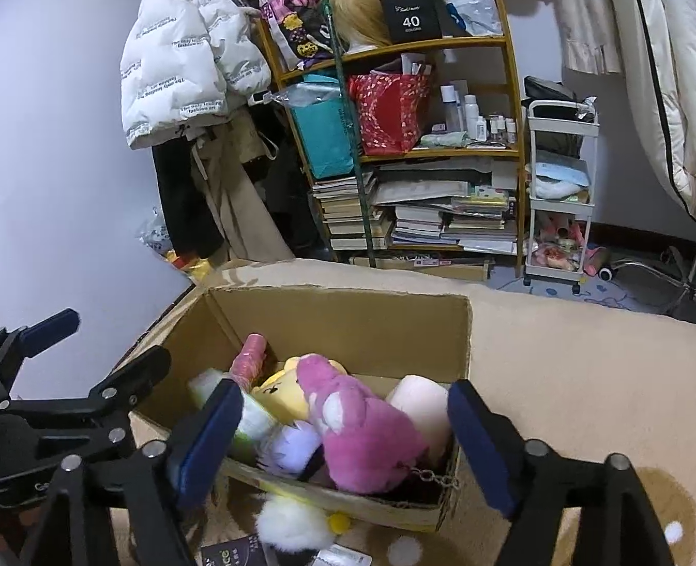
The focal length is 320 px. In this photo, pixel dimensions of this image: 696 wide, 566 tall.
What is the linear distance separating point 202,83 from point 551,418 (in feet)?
3.07

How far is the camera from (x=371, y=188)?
999 millimetres

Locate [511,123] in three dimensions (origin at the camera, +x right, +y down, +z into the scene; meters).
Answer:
(0.467, -0.464, 0.750)

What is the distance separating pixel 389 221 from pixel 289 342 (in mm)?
844

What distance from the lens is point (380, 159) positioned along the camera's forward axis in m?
0.93

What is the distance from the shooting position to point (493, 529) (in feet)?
0.55

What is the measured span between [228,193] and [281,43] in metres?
0.55

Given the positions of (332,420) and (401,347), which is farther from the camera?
(401,347)

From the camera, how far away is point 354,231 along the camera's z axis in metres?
1.09

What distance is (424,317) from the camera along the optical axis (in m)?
0.23

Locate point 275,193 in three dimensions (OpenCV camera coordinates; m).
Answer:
(-0.267, -0.333, 1.138)

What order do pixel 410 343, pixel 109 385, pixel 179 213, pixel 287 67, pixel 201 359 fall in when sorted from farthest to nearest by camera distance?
pixel 179 213 > pixel 287 67 > pixel 201 359 > pixel 410 343 > pixel 109 385

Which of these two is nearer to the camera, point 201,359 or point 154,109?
point 201,359

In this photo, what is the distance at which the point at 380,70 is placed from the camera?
0.76 metres

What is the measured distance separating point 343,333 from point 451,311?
0.10 metres

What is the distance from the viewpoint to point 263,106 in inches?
39.96

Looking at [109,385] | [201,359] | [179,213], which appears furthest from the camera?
[179,213]

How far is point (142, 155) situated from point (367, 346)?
4.108ft

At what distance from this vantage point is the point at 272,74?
0.82 metres

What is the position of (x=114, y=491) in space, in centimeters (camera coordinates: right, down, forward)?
(-6.1, 5.3, 5.2)

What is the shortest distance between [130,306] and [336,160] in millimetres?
976

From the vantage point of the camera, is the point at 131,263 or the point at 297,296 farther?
the point at 131,263

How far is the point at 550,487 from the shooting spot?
0.174 feet
